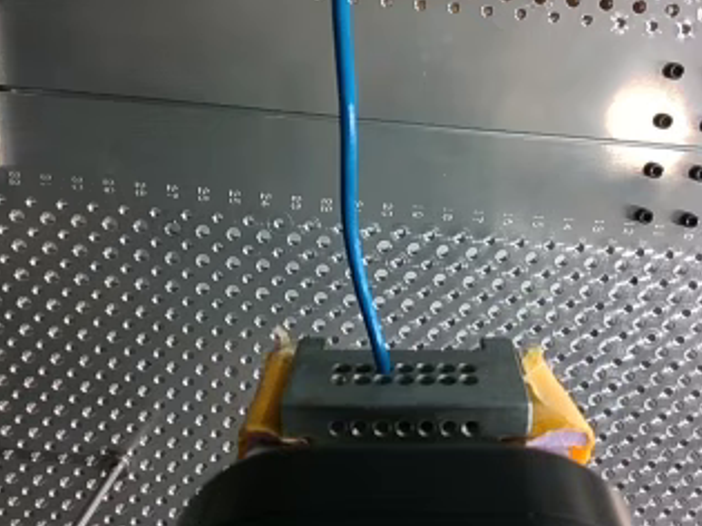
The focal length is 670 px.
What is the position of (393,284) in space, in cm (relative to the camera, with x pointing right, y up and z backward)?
(2.9, -1.4, -45.4)

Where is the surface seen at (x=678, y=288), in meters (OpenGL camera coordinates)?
(0.222, -0.017, -0.443)

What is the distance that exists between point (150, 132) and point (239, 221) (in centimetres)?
7.7

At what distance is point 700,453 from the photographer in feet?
1.570

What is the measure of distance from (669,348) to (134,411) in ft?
1.253

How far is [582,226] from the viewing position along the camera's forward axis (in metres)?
0.435

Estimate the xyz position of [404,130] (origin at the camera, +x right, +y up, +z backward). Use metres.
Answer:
(0.034, 0.084, -0.424)

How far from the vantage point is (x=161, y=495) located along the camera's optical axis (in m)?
0.511

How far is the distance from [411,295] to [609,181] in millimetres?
149

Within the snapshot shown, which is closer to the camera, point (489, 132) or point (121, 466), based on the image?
point (489, 132)

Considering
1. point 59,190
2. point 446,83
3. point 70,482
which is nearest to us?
point 446,83

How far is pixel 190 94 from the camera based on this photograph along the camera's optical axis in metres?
0.426

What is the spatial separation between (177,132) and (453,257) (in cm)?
19.4

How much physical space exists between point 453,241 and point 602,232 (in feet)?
0.324

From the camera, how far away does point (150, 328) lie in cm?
47.2

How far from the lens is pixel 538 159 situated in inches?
16.72

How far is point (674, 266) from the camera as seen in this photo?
1.442 feet

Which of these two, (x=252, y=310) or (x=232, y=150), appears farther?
(x=252, y=310)

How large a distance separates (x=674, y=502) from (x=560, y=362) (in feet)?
0.491

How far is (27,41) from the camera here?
423mm

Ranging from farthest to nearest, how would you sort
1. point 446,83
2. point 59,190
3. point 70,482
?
point 70,482 > point 59,190 > point 446,83

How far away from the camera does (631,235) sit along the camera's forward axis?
1.428ft
